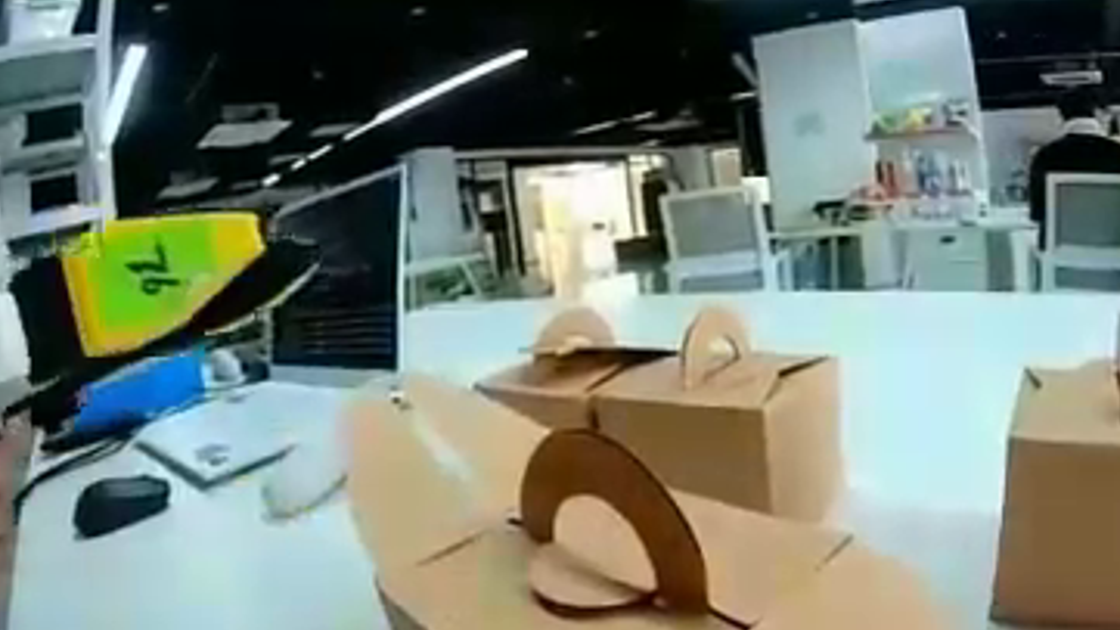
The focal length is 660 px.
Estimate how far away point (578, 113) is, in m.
5.23
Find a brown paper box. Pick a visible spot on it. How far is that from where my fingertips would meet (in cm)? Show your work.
Where the fingertips would meet: pixel (695, 627), depth: about 12.8 cm
Brown paper box: pixel (727, 420), depth: about 29.2 cm
Forward = object depth - fingertip depth = 29.2 - 12.8 = 16.4 cm
Right of the fingertips: about 2.8 cm
Down from the fingertips: about -2.8 cm
Distance = sqrt(forward^2 + right^2 + down^2) = sqrt(16.4^2 + 2.8^2 + (-2.8)^2) = 16.9 cm
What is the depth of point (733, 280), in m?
2.86
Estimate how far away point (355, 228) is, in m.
0.71
